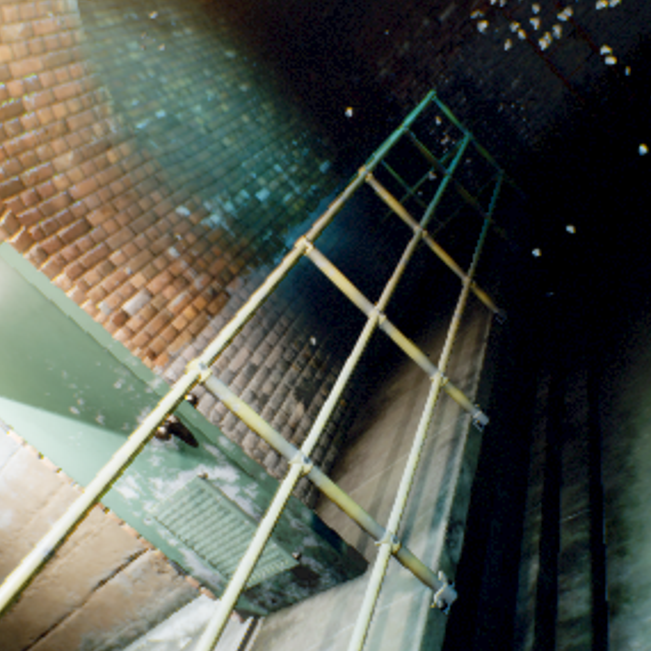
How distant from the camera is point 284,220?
6.70 m

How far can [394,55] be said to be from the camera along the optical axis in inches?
355

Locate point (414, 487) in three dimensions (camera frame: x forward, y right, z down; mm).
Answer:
(3619, 454, 833)

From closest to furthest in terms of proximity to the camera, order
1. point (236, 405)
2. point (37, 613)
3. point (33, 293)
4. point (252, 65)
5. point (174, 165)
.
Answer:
point (236, 405) → point (33, 293) → point (37, 613) → point (174, 165) → point (252, 65)

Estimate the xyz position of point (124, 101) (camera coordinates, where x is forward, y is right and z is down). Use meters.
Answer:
(6.12, -1.60, -1.75)

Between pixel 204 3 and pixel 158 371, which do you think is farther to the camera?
pixel 204 3

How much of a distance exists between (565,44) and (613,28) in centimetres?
51

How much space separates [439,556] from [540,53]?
22.7ft

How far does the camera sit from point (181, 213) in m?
5.55

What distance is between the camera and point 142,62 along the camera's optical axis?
22.0ft

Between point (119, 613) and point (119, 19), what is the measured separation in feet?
16.8

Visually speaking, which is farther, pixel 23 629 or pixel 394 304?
pixel 394 304

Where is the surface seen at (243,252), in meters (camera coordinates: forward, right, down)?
(5.89, -0.64, -0.55)

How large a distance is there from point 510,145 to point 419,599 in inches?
289

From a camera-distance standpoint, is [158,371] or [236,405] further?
[158,371]

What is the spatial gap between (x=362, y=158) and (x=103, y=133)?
13.8 feet

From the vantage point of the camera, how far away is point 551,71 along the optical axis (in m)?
8.60

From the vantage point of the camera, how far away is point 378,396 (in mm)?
5527

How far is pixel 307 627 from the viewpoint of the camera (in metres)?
3.34

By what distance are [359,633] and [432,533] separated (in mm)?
855

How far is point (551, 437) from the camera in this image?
4.57 metres

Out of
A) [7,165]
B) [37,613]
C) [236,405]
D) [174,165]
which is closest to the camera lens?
[236,405]

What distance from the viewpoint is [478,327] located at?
4.84 m
